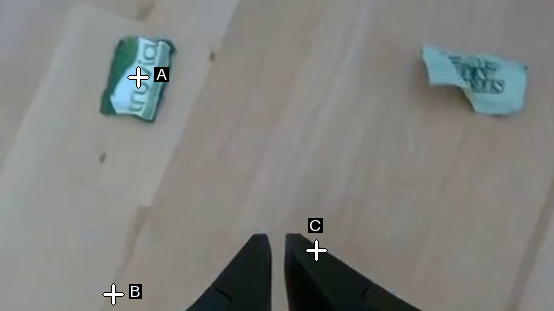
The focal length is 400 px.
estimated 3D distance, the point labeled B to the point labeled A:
11.7 cm.
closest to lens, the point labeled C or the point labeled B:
The point labeled C.
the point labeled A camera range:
21.4 cm.
